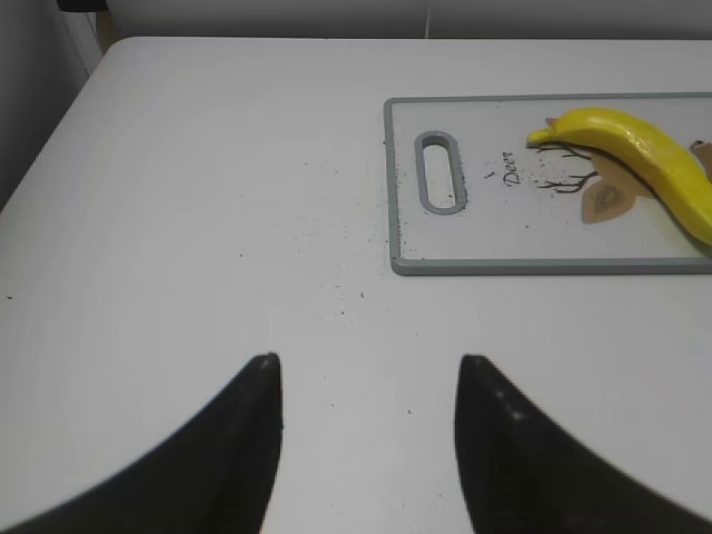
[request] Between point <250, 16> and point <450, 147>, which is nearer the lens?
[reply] point <450, 147>
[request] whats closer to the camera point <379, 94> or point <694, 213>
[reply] point <694, 213>
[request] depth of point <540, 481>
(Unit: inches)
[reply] 3.4
